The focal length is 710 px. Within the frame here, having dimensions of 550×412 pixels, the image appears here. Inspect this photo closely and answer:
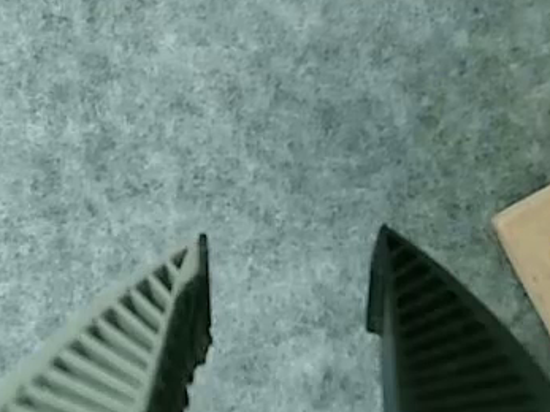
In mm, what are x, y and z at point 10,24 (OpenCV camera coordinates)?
(-65, -44, 174)

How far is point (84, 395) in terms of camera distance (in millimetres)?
92

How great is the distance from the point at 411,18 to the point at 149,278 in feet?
0.310

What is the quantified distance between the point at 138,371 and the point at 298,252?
0.084 metres

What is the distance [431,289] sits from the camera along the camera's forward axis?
0.381 ft

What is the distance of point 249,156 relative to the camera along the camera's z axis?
0.175 meters

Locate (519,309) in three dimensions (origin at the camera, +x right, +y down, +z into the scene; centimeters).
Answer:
(5.9, 2.5, 17.5)

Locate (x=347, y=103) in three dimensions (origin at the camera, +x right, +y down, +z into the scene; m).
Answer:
(0.018, -0.025, 0.173)

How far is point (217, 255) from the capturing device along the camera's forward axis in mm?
178

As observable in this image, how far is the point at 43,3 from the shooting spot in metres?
0.173

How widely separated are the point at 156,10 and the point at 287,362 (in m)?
0.092

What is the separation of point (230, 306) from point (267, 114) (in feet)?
0.157

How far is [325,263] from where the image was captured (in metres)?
0.176

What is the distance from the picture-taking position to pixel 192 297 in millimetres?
116

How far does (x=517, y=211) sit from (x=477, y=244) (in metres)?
0.013

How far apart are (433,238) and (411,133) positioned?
0.085ft

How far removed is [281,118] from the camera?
17.4 centimetres

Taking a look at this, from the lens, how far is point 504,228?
16.7 cm
